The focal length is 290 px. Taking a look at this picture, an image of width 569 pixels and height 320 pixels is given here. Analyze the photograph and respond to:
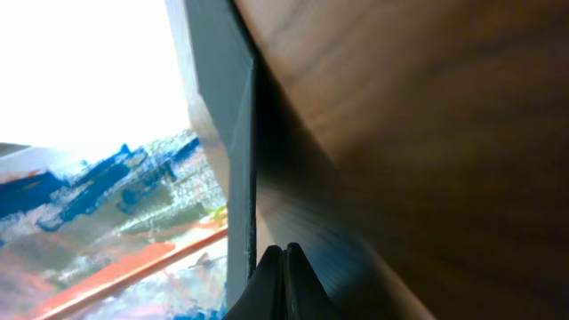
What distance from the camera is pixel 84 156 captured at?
0.860m

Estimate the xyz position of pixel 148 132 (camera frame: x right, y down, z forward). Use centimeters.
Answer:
(-42.1, -8.5, 91.0)

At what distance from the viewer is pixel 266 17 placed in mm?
75

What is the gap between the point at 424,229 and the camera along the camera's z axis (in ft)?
0.176

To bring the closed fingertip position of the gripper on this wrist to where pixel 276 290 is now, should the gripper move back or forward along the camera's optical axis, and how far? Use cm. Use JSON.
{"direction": "back", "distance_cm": 2.6}

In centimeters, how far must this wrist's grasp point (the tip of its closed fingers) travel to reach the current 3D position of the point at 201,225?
92.7

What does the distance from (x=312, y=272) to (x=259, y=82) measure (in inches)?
2.47

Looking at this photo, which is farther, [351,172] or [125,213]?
[125,213]

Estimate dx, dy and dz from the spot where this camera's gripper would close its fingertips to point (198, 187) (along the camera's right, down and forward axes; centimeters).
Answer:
(-27.6, 6.0, 86.3)

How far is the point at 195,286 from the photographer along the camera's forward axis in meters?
0.960

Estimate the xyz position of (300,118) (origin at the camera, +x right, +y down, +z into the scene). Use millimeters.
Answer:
(5, -11, 82)

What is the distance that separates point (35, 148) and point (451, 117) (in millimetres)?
1076

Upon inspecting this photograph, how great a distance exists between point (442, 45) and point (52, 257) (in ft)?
3.627

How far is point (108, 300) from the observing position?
88.4 centimetres

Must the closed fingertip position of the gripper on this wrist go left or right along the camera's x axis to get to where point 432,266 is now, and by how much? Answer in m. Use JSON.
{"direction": "right", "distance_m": 0.030}

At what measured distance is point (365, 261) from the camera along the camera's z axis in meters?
0.083

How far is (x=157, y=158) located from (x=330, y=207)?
92.6cm

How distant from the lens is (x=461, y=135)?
1.49 inches

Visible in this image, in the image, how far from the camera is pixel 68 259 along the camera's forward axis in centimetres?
85.2

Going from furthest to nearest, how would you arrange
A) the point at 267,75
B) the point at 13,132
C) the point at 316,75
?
the point at 13,132 > the point at 267,75 > the point at 316,75

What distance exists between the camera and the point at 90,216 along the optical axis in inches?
34.12

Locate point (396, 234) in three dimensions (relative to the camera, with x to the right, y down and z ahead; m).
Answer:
(0.025, 0.016, 0.063)

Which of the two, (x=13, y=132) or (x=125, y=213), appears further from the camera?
(x=125, y=213)

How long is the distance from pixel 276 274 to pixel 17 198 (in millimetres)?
1058

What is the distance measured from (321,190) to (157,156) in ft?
3.035

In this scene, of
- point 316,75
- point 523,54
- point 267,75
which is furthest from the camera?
point 267,75

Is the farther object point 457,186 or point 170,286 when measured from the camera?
point 170,286
